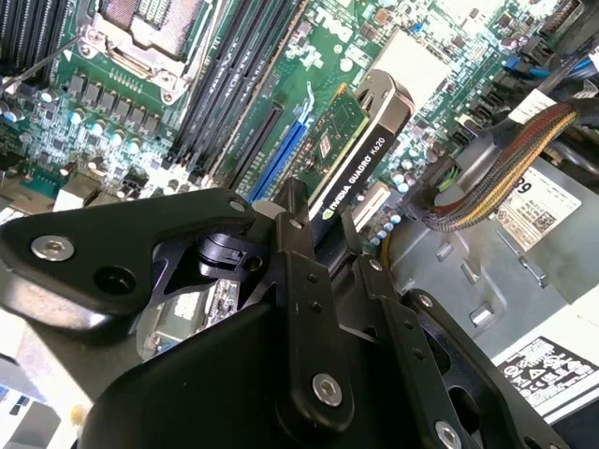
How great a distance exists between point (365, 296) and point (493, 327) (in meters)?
0.132

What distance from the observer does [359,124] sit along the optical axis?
12.6 cm

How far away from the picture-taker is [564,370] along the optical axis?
0.648 ft

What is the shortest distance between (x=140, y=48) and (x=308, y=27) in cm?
10.8

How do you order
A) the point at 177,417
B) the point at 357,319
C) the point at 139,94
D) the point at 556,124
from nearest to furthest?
the point at 177,417
the point at 357,319
the point at 556,124
the point at 139,94

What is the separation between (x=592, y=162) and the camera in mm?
245

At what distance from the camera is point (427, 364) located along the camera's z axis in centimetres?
8.2

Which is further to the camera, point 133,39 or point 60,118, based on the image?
point 60,118

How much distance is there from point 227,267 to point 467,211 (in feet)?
0.538

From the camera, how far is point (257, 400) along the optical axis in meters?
0.063

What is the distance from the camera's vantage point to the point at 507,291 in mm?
203

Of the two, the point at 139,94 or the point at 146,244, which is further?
the point at 139,94

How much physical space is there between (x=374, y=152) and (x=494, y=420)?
0.084 m

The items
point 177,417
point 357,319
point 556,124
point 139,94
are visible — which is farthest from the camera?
point 139,94

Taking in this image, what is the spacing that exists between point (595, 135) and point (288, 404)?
0.294m

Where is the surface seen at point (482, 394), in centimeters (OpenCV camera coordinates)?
(4.6, 4.3, 9.2)

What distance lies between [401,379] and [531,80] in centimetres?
24.7

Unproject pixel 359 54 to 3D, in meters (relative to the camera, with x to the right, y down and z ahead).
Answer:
(0.041, -0.113, 0.245)

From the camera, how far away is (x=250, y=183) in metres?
0.293

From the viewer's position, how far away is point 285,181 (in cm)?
14.5

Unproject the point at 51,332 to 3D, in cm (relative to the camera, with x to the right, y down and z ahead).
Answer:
(-4.1, 1.8, 6.1)

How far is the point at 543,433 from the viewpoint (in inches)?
3.23

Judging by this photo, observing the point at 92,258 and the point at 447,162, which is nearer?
the point at 92,258
